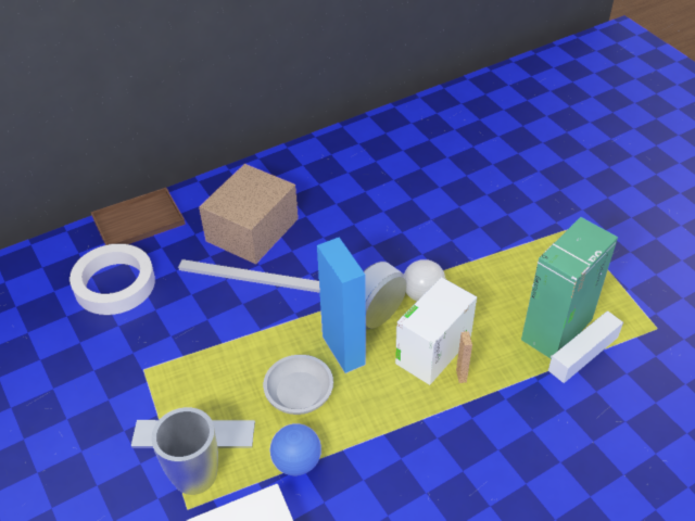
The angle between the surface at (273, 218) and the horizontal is 90°.
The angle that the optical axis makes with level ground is 47°.
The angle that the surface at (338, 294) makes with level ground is 90°.
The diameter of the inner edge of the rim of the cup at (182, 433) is 6 centimeters.
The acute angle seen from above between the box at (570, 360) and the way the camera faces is 51°.
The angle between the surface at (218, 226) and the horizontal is 90°.
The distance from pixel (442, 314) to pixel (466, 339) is 4 centimeters.
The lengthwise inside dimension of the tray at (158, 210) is 11 centimeters.
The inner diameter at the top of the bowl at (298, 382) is 8 centimeters.
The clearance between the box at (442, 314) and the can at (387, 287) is 4 centimeters.
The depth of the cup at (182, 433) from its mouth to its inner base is 8 centimeters.
